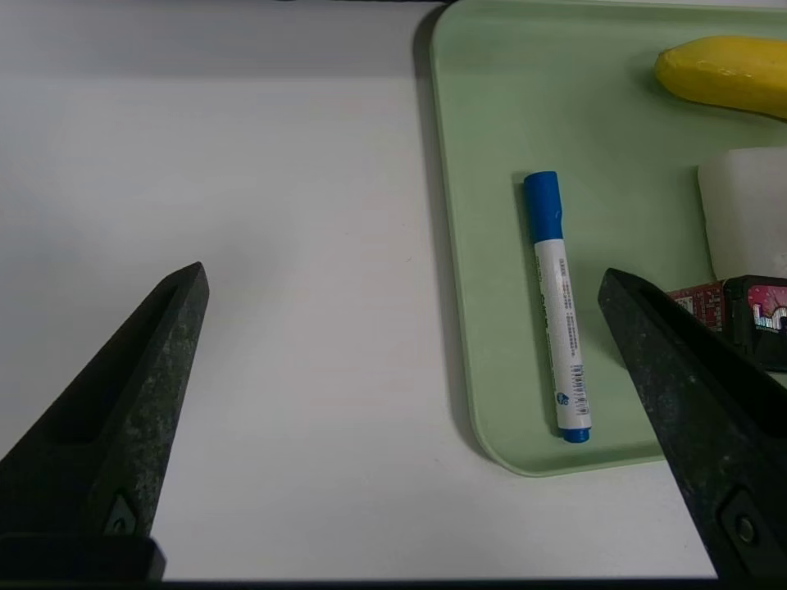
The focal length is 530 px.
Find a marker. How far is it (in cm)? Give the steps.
Location: (542, 183)
Edges: (538, 172), (578, 443)
Apparent size = √((578 − 538)² + (443 − 172)²) = 274 px
Actual size ≈ 14.4 cm
Distance = focal length × actual size / apparent size = 530 × 14.4 / 274 = 27.9 cm
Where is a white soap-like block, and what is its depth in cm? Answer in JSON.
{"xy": [760, 187], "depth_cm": 29.4}
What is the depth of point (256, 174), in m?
0.28
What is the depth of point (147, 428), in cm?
8.7
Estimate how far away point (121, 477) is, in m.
0.08
